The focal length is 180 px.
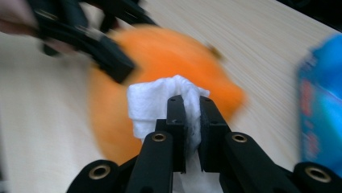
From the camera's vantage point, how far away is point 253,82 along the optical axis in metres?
0.26

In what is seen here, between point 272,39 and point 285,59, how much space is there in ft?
0.20

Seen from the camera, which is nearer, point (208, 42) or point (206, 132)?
point (206, 132)

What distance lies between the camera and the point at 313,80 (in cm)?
21.5

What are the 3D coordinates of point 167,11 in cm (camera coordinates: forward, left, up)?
(37.3, 0.8, 18.3)

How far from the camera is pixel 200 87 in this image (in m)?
0.11

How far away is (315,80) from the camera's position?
0.21m

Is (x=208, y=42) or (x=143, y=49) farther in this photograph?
(x=208, y=42)

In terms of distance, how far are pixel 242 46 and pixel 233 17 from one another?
0.10 metres

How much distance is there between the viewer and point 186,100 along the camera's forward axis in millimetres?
94

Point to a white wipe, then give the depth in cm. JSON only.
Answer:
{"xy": [155, 100], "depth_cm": 9.1}

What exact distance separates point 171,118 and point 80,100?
0.18m

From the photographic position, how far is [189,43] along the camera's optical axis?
0.438ft

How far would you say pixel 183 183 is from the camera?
0.266 feet

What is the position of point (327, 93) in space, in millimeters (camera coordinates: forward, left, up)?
(186, -167, 3)

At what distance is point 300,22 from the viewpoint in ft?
1.29

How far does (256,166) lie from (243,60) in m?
0.27

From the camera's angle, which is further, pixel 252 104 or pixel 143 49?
pixel 252 104
